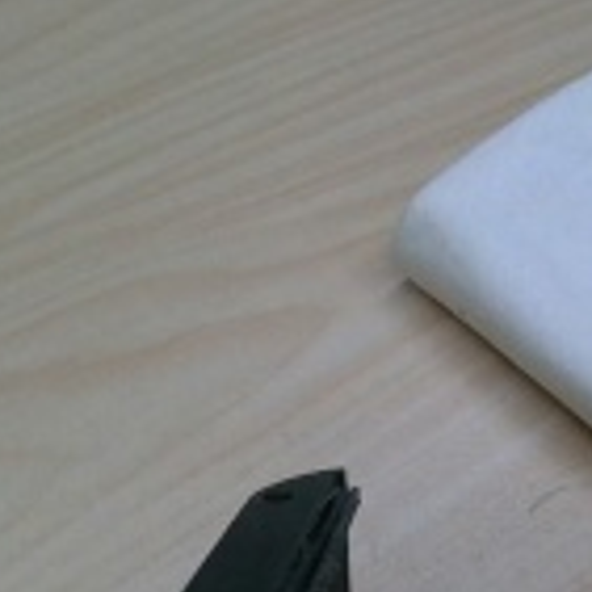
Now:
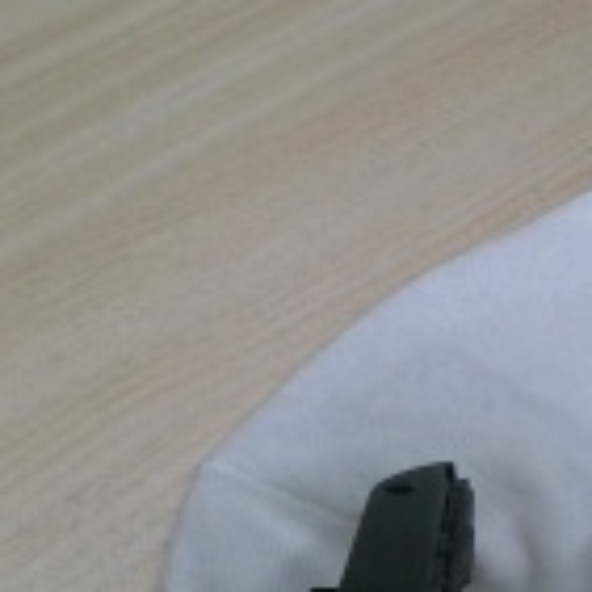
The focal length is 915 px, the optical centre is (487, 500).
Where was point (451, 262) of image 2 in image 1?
out of view
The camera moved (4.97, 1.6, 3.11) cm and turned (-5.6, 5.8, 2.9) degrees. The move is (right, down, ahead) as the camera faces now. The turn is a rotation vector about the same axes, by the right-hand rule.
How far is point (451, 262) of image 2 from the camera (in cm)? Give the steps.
Same point in image 1: out of view, so can't triangulate
Estimated depth ≈ 14.1 cm
